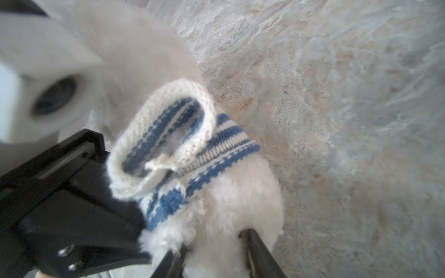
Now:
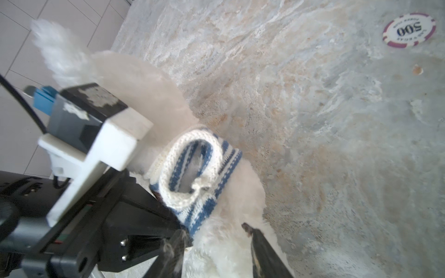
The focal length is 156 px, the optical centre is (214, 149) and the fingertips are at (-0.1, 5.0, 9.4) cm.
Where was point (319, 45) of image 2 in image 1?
[397, 7]
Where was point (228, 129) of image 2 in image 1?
[252, 116]
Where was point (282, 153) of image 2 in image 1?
[324, 153]
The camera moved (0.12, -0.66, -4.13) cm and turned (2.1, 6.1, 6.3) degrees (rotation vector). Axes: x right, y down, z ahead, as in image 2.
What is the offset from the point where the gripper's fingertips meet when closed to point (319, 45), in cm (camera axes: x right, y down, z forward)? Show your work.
Match in image 1: (397, 7)
Lens distortion: small
Without the rotation = (397, 7) rotated by (-2.1, -6.1, -6.3) degrees = (344, 15)
Disparity in y = 15 − 45 = -30 px
Pixels from centre = 15 − 149 = -134 px
Depth = (focal length × move down − pixels from centre × move ahead) ÷ disparity = (156 × (-0.66) − (-134) × (-4.13)) ÷ (-30) = (-102.96 − 553.42) ÷ (-30) = -656.38 ÷ (-30) = 21.9 cm
Right of the camera ≈ 14.7 cm
Down from the camera ≈ -13.7 cm
From the fingertips = (right, down, depth) − fingertips = (14.7, -13.7, 21.9) − (-0.1, 5.0, 9.4) = (14.8, -18.7, 12.5) cm
Between the fingers? no
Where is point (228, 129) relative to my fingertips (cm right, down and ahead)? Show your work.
Match in image 1: (252, 116)
Lens distortion: small
Without the rotation = (252, 116) rotated by (-2.1, -6.1, -6.3) degrees = (231, 120)
Disparity in y = 120 − 129 = -9 px, too small to triangulate
Estimated depth ≈ 24.7 cm
Right of the camera ≈ 2.2 cm
Down from the camera ≈ -3.0 cm
From the fingertips = (right, down, depth) − fingertips = (2.2, -3.0, 24.7) − (-0.1, 5.0, 9.4) = (2.3, -8.0, 15.3) cm
Between the fingers? no
